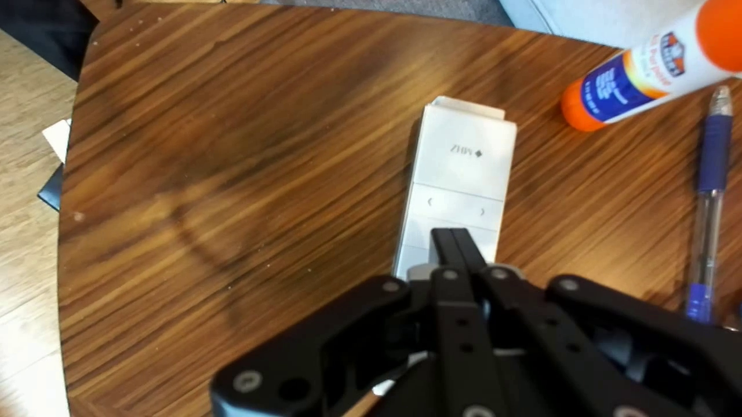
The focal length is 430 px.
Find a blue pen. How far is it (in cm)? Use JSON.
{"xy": [711, 168], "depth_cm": 21.4}
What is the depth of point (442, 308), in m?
0.103
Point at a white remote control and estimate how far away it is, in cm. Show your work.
Location: (464, 161)
Opposite edges: (408, 185), (504, 201)
Size in pixels = √((504 - 408)² + (201 - 185)²) = 97 px
Actual size ≈ 4.5 cm
Distance from the camera = focal length · actual size / size in pixels = 430 · 4.5 / 97 = 19.9 cm
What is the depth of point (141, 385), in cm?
18.2
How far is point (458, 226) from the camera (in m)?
0.191
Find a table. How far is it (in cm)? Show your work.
Location: (232, 174)
Opposite edges: (61, 209), (691, 215)
Size in pixels = √((691 - 61)² + (215 - 209)²) = 630 px
Actual size ≈ 30.1 cm
Distance from the camera = focal length · actual size / size in pixels = 430 · 30.1 / 630 = 20.5 cm
